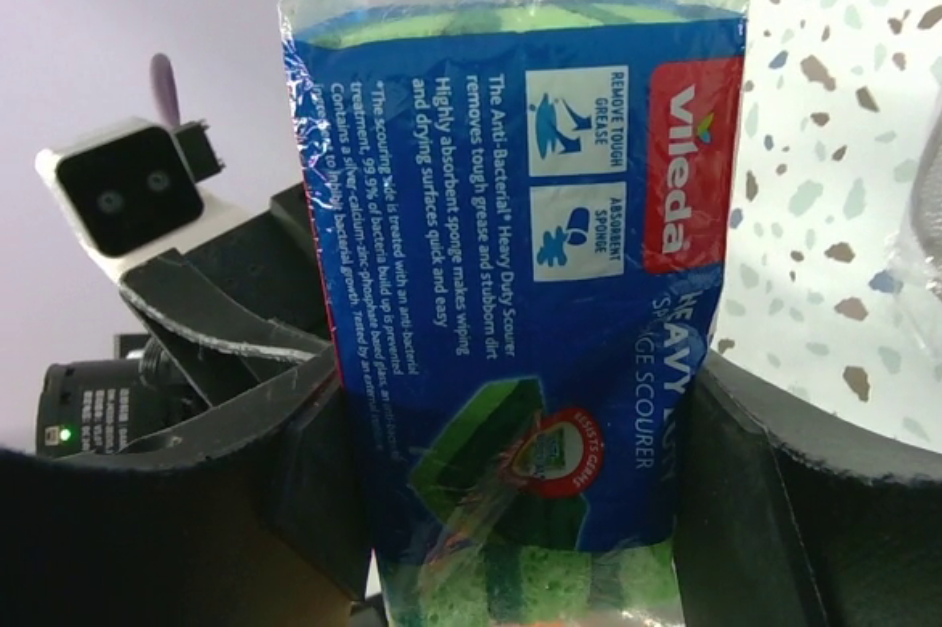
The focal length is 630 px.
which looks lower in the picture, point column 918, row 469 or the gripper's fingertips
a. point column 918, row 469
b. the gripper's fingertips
a
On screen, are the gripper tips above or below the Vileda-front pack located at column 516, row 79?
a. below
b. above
a
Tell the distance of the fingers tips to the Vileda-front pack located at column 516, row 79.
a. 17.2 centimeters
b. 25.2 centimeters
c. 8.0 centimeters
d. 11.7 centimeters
c
